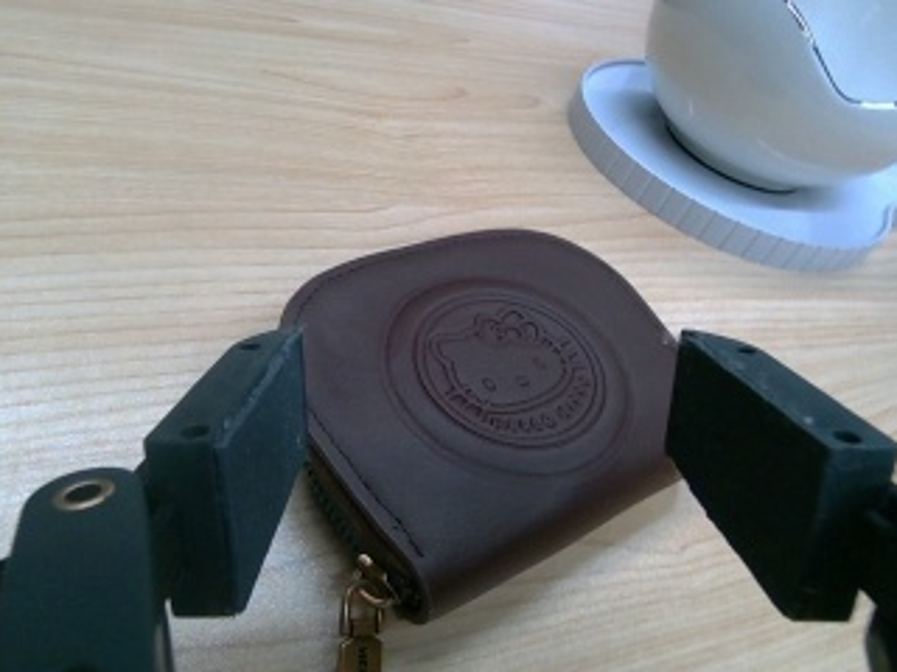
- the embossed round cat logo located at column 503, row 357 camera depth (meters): 0.151
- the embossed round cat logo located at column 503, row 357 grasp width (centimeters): 4.6
